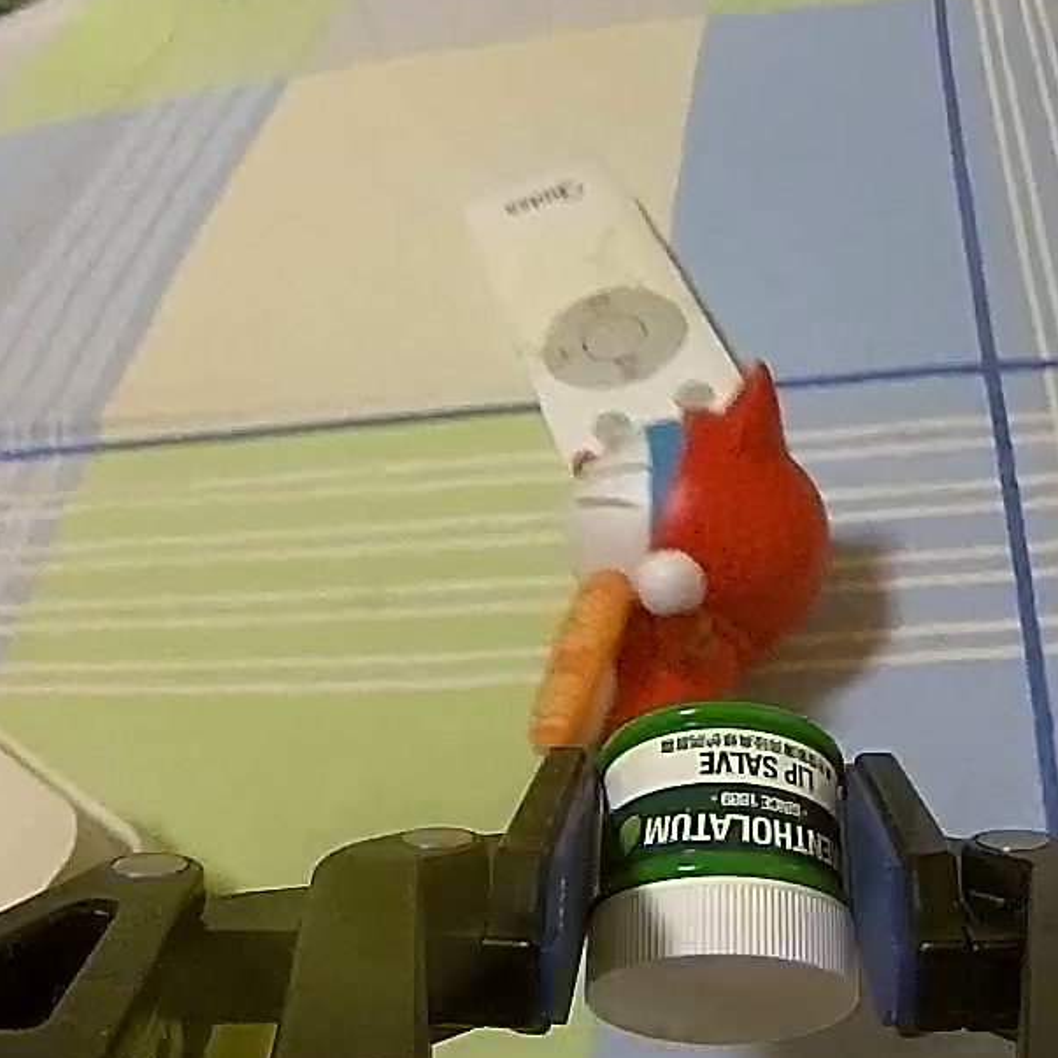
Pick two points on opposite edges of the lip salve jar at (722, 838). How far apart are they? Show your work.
Physical span ~ 3.6 cm
Opposite edges: (722, 702), (722, 1043)
Apparent span = 1043 - 702 = 341 px
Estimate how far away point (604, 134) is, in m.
0.368
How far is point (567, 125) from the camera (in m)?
0.375
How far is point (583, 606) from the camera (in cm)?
20.3
